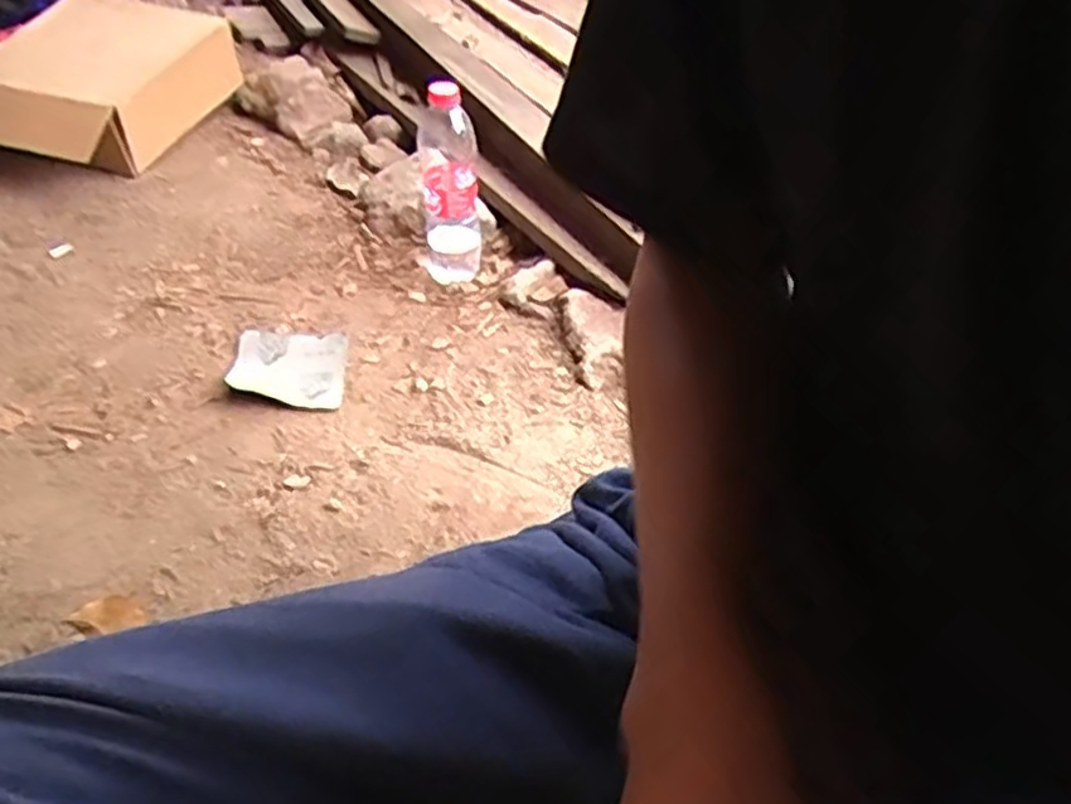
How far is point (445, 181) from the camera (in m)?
0.92
